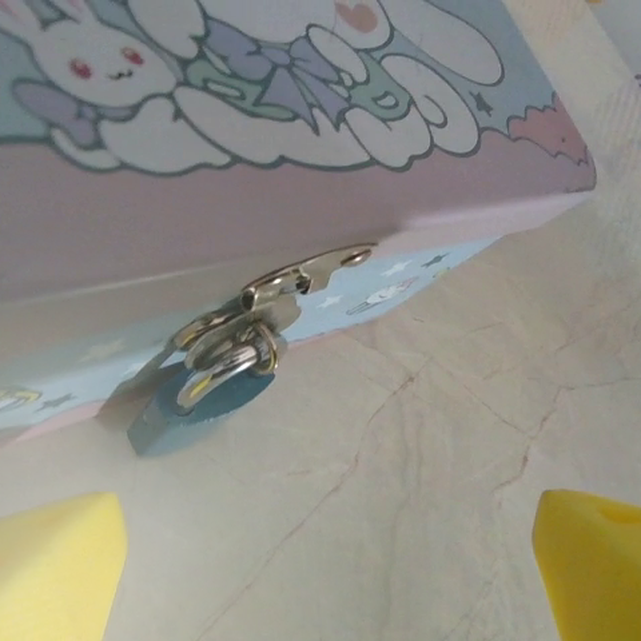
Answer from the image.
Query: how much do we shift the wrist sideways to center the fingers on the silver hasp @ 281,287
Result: Estimate: 0.3 in to the left.
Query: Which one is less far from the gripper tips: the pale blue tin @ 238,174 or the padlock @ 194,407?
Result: The padlock is the nearer one.
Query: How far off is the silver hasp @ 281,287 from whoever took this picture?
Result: Maybe 3.0 in.
